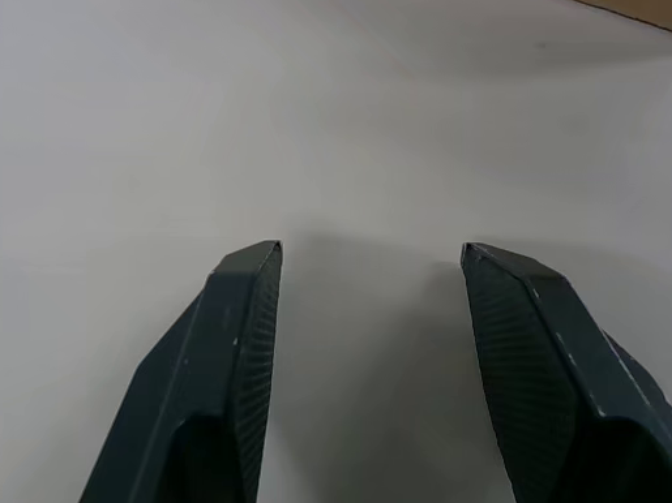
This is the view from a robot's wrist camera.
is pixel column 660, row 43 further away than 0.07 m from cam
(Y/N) Y
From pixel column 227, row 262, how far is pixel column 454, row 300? 0.048 m
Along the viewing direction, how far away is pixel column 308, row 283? 0.116 m
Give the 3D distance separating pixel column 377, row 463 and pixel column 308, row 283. 0.041 m
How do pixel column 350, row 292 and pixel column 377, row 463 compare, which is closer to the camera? Pixel column 377, row 463
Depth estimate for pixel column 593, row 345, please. 0.064 m
